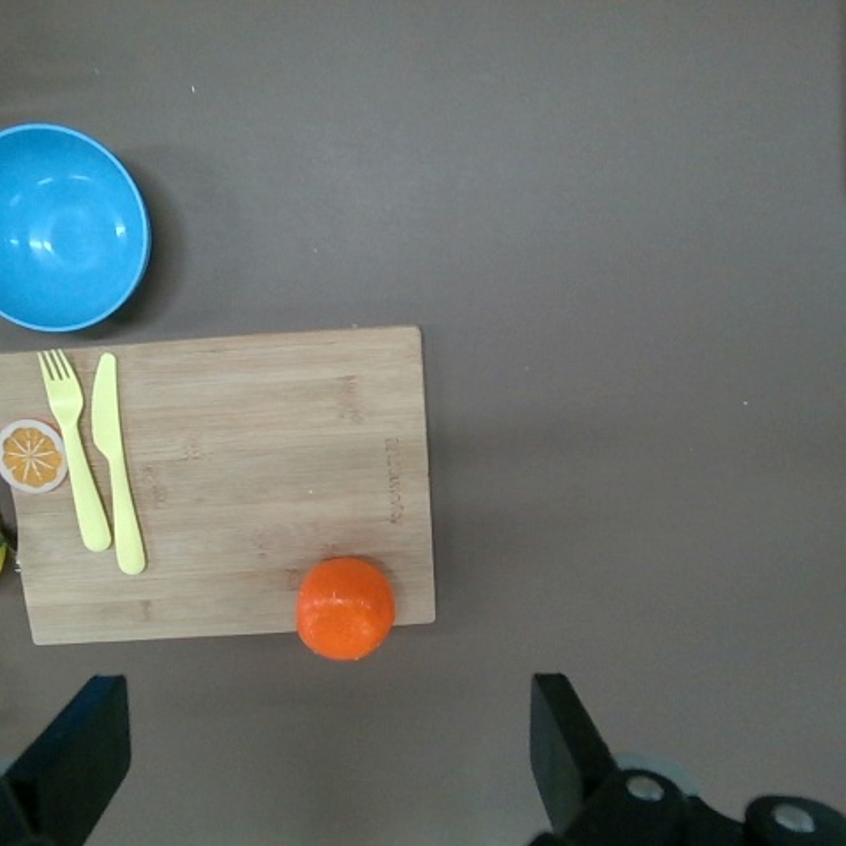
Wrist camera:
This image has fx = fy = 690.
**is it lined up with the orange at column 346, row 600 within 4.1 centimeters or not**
nope

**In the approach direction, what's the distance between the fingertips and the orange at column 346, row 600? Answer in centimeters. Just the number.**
31.5

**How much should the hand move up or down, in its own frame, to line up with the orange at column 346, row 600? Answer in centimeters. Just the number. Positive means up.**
-8.6

